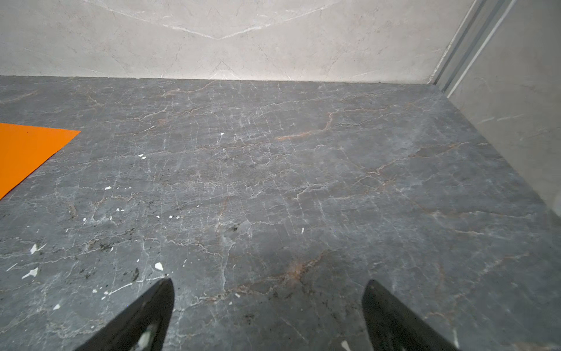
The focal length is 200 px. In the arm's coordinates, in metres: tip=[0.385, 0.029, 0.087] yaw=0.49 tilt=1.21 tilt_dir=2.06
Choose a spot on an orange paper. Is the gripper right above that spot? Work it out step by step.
Orange paper: pixel (39, 145)
Going straight down, the gripper lands at: (267, 318)
Error right in the image ≈ -0.323 m
Error up in the image ≈ 0.196 m
Image right, in the arm's axes = (cos(yaw), sin(yaw)) = (cos(0.49), sin(0.49)) = (0.882, 0.471)
Image up, in the arm's axes = (-sin(yaw), cos(yaw)) = (-0.471, 0.882)
Move = error right * image right + error up * image up = -0.323 * (0.882, 0.471) + 0.196 * (-0.471, 0.882) = (-0.377, 0.021) m
Target = tip + move = (0.385, 0.029) + (-0.377, 0.021) = (0.008, 0.050) m
Distance to move = sqrt((-0.377)^2 + 0.021^2) = 0.378 m
Lined up (within 0.02 m)? 0.378 >= 0.02, so no
